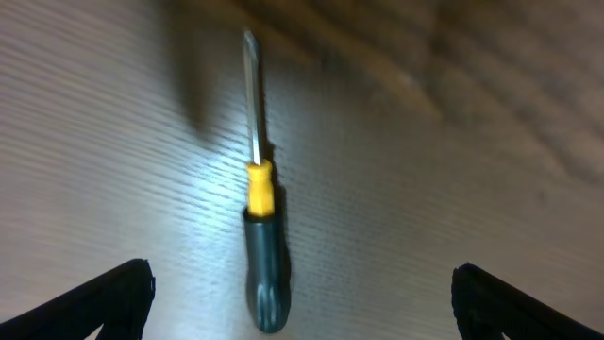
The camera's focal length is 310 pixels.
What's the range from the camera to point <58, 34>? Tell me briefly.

The depth of point <58, 34> is 10.9 cm.

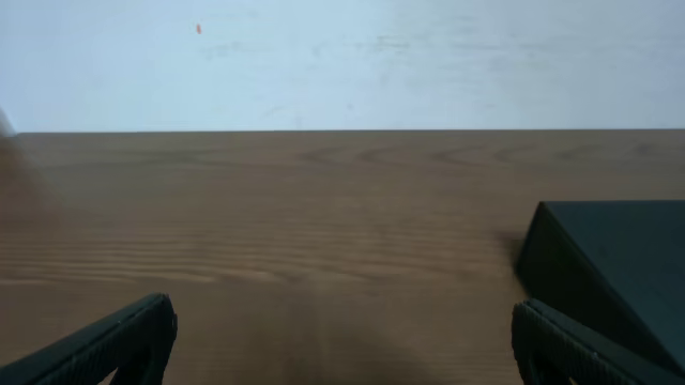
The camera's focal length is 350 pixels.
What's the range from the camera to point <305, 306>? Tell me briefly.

The depth of point <305, 306> is 29.7 cm.

